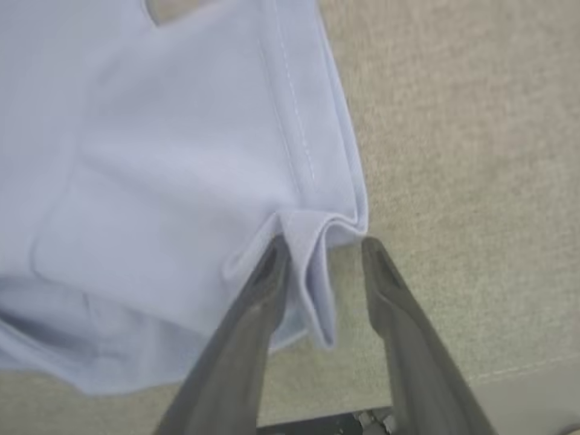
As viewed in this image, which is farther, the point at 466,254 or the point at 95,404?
the point at 95,404

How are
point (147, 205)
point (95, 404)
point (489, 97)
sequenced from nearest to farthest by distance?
point (489, 97)
point (147, 205)
point (95, 404)

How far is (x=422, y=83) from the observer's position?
0.321 ft

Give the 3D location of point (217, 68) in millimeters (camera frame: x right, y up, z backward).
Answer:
(-25, 52, -105)

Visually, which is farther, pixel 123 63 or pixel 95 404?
pixel 95 404

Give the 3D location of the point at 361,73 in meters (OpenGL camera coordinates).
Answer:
(0.025, 0.049, -0.100)

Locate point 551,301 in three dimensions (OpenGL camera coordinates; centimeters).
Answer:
(9.7, -3.1, -10.1)

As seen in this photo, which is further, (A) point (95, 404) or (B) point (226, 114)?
(A) point (95, 404)

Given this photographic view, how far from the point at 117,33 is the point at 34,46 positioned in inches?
1.41

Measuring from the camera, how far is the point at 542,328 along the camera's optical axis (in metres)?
0.103

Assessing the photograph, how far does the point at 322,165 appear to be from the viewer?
4.09 inches

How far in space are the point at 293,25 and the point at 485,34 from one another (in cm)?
6.5

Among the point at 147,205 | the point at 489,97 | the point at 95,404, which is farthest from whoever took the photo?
the point at 95,404

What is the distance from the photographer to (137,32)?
0.111m

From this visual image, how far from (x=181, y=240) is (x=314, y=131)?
0.064 m

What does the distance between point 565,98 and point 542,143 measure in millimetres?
17

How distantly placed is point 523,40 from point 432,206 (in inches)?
2.48

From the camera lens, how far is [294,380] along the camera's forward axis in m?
0.126

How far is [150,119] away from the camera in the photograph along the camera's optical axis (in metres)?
0.112

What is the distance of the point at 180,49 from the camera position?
10.7cm

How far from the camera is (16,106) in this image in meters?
0.123

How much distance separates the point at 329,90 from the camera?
3.95 inches

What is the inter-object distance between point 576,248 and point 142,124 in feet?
0.538
